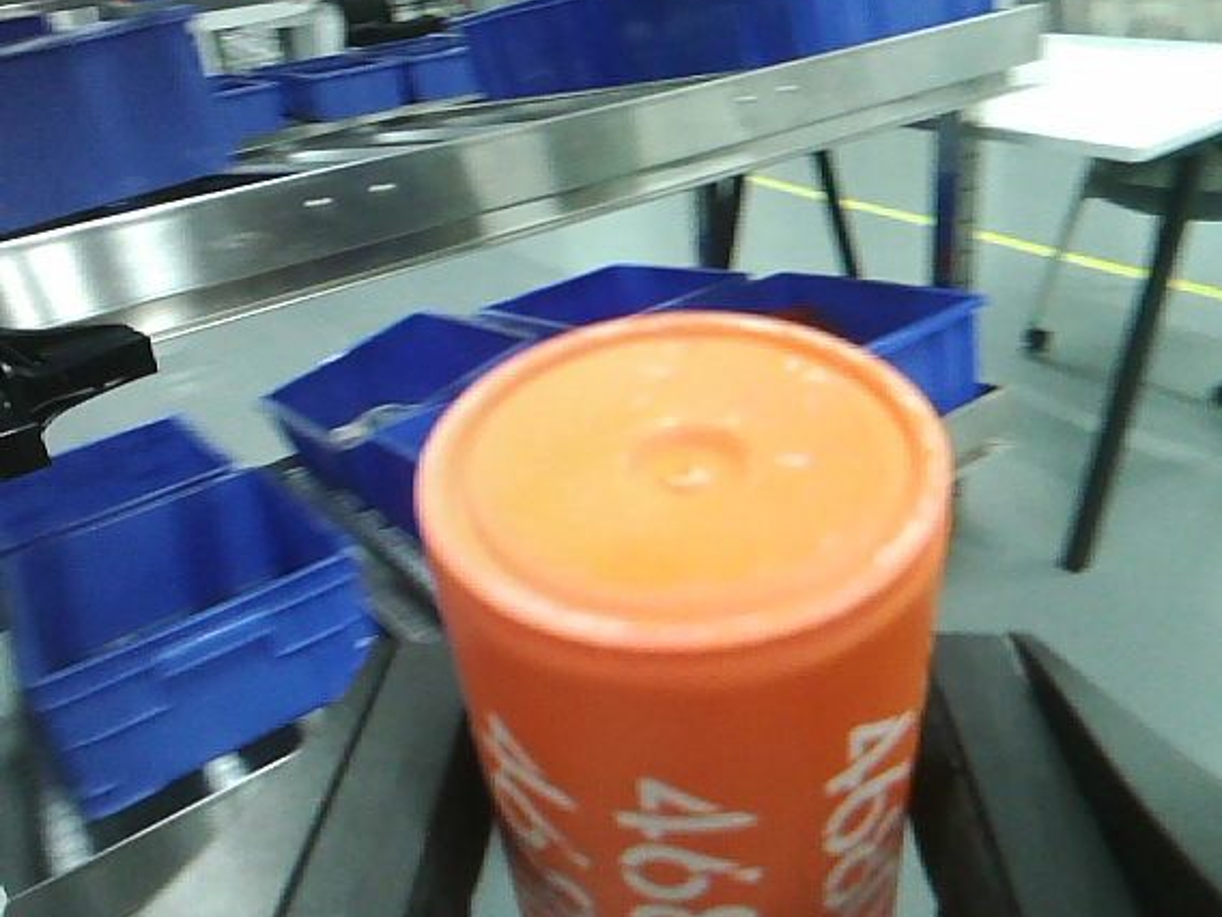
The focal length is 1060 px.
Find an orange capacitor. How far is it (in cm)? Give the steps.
Pixel: (685, 496)
Edge pixels: (450, 640), (930, 640)
Span in pixels = 930 - 450 = 480 px
Physical span ~ 3.8 cm
Distance = focal length * physical span / span in pixels = 1060 * 3.8 / 480 = 8.4 cm
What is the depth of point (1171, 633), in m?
1.945
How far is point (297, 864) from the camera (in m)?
0.081
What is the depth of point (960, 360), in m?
1.601
